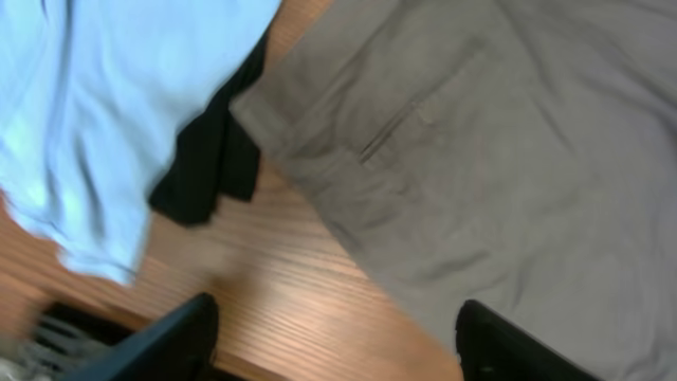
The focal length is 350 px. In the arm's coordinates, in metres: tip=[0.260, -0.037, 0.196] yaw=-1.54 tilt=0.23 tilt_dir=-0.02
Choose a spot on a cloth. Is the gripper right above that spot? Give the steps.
Cloth: pixel (461, 120)
Where the gripper would land: (335, 178)
Gap right in the image ~ 0.103 m
Gap up in the image ~ 0.050 m
Image right, in the arm's axes = (cos(yaw), sin(yaw)) = (cos(-1.54), sin(-1.54)) = (0.031, -1.000)
Image up, in the arm's axes = (-sin(yaw), cos(yaw)) = (1.000, 0.031)
Move = gap right * image right + gap up * image up = 0.103 * (0.031, -1.000) + 0.050 * (1.000, 0.031) = (0.053, -0.101) m
Goal = tip + move = (0.260, -0.037) + (0.053, -0.101) = (0.313, -0.138) m
Distance to move = sqrt(0.053**2 + (-0.101)**2) = 0.114 m
Lined up (within 0.02 m)? 0.114 >= 0.02, so no
